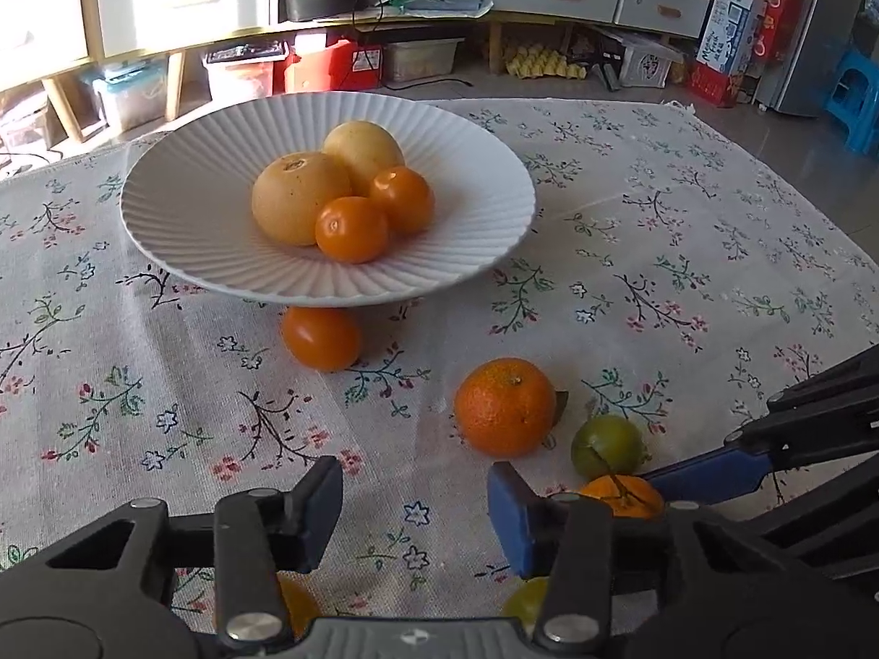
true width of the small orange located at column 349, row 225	3.3 centimeters
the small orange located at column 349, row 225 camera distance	23.2 centimeters
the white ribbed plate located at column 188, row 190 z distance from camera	26.1 centimeters
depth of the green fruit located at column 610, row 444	18.8 centimeters
